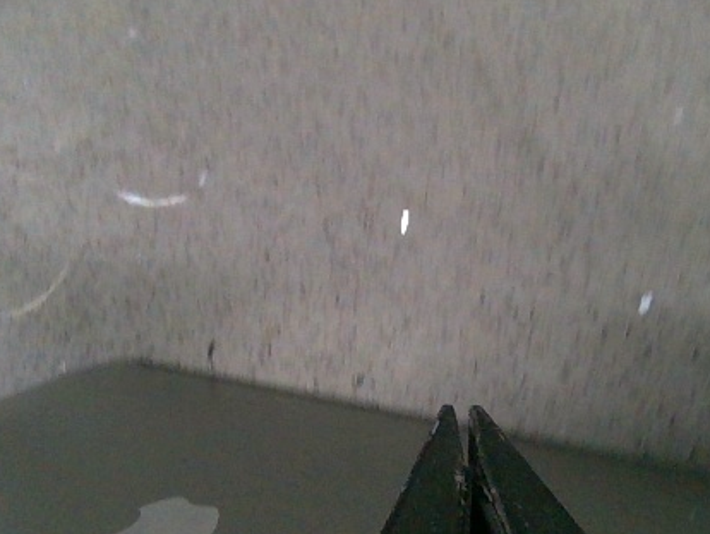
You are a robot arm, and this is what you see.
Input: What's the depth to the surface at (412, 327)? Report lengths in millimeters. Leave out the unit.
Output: 288
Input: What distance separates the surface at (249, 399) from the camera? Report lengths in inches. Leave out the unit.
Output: 12.2
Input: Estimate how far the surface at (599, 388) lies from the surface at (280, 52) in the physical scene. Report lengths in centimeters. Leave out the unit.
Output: 24.4
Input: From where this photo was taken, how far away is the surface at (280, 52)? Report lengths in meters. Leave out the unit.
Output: 0.374
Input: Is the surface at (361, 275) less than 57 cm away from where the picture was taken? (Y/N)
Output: Y
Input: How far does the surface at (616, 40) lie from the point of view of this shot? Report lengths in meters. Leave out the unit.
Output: 0.279
